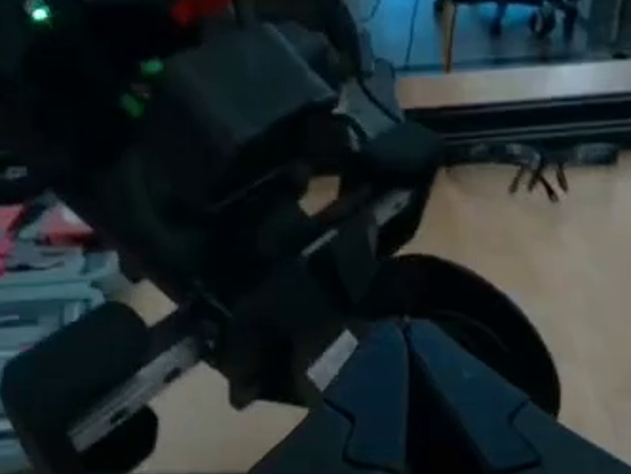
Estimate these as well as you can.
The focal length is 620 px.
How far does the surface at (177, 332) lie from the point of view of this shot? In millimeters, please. approximately 198 mm
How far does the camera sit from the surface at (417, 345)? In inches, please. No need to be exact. approximately 4 in
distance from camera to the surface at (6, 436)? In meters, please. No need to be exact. approximately 0.32 m
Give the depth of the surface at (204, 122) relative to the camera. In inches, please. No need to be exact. approximately 7 in
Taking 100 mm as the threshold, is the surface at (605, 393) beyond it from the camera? yes
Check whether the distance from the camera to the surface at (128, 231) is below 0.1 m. no
